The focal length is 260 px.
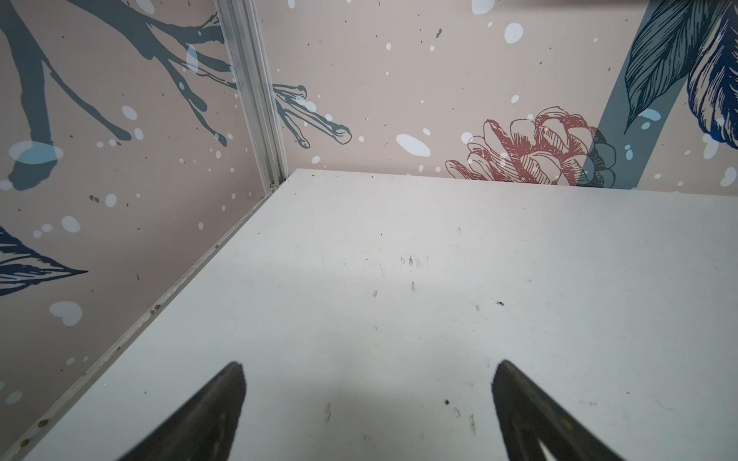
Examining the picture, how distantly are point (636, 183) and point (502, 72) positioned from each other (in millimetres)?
284

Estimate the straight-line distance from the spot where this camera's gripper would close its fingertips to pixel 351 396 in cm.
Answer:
11.6

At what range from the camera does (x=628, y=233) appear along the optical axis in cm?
32.6

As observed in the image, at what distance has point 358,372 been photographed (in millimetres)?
201

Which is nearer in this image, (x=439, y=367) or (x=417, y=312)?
(x=439, y=367)

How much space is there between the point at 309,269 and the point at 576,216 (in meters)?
0.366

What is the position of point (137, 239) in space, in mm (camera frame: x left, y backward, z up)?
(261, -293, -16)

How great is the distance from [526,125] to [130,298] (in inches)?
22.90

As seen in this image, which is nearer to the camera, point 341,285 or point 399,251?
point 341,285

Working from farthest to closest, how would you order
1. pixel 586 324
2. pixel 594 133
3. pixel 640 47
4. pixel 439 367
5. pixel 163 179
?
pixel 594 133 > pixel 640 47 > pixel 163 179 > pixel 586 324 > pixel 439 367

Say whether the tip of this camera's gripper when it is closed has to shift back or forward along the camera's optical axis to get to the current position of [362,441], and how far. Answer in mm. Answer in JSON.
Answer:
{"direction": "forward", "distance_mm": 74}

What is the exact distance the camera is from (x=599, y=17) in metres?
0.338

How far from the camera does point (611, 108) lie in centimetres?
38.3

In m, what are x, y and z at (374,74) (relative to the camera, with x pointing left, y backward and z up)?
(-0.011, -0.418, 0.226)

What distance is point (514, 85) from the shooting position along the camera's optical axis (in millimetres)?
391

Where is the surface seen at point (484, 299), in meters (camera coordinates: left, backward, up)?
(-0.114, -0.252, -0.068)

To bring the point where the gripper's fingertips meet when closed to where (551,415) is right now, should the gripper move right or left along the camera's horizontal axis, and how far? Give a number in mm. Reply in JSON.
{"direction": "right", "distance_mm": 49}

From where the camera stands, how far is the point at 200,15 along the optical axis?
1.142 ft

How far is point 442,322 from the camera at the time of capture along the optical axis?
0.234 meters

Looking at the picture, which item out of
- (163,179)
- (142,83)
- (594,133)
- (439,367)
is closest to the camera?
(439,367)

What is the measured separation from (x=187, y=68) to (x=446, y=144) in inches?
15.50

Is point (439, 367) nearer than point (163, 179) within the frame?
Yes

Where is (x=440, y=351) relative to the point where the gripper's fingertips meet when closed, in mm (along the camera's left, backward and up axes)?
(-61, -119, -47)

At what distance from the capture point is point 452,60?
39.0 centimetres

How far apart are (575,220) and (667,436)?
0.796 ft

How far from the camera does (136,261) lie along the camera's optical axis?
295mm

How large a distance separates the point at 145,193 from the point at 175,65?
15.3cm
